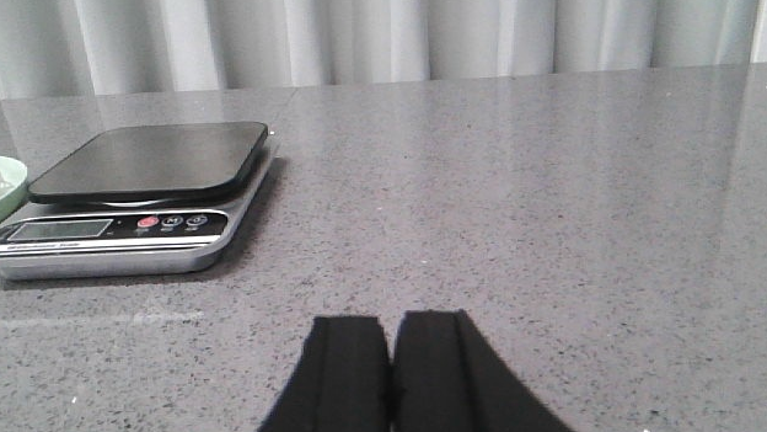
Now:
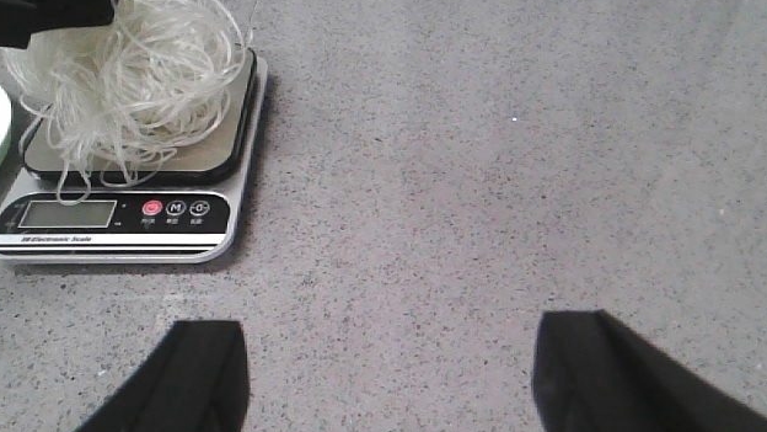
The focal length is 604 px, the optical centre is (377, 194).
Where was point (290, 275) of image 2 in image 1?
[288, 278]
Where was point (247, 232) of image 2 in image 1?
[245, 251]
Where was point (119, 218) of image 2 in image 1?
[112, 229]
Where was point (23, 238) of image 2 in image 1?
[10, 246]
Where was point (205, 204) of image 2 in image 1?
[203, 218]
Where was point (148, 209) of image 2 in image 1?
[143, 223]
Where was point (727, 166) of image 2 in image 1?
[751, 189]
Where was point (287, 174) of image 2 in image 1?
[291, 214]
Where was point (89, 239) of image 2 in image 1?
[77, 244]
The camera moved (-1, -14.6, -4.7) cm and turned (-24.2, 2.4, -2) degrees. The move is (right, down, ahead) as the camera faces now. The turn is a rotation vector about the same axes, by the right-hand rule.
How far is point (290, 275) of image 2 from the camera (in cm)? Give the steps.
In image 1: (288, 278)
Lens distortion: small
Without the rotation = (288, 278) rotated by (24.2, -2.4, 2) degrees = (260, 13)
Shift in y = 13 − 275 = -262 px
Pixels from centre = 13 − 194 = -181 px
Depth = (focal length × move down − pixels from centre × move ahead) / shift = (604 × (-14.6) − (-181) × (-4.7)) / (-262) = (-8818.4 − 850.7) / (-262) = -9669.1 / (-262) = 36.9 cm
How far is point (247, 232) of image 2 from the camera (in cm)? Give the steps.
In image 1: (245, 251)
Lens distortion: small
Without the rotation = (245, 251) rotated by (24.2, -2.4, 2) degrees = (213, -18)
Shift in y = -18 − 232 = -250 px
Pixels from centre = -18 − 194 = -212 px
Depth = (focal length × move down − pixels from centre × move ahead) / shift = (604 × (-14.6) − (-212) × (-4.7)) / (-250) = (-8818.4 − 996.4) / (-250) = -9814.8 / (-250) = 39.3 cm
